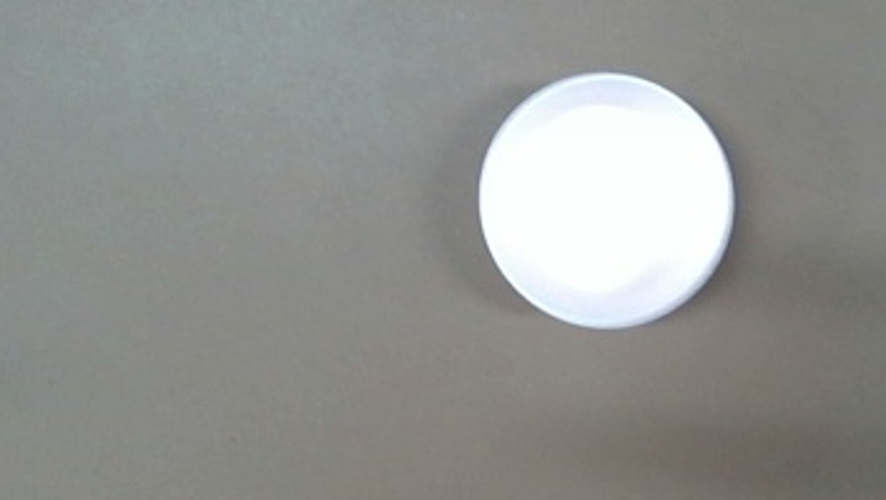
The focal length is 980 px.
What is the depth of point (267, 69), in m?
0.498
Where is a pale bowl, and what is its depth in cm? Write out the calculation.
Location: (606, 197)
Endpoints: (515, 109), (696, 291)
Apparent span = sqrt((696 - 515)^2 + (291 - 109)^2) = 257 px
True span ≈ 12.5 cm
Distance from the camera = focal length * true span / apparent span = 980 * 12.5 / 257 = 47.7 cm
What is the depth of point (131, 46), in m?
0.496
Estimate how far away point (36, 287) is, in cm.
52.3
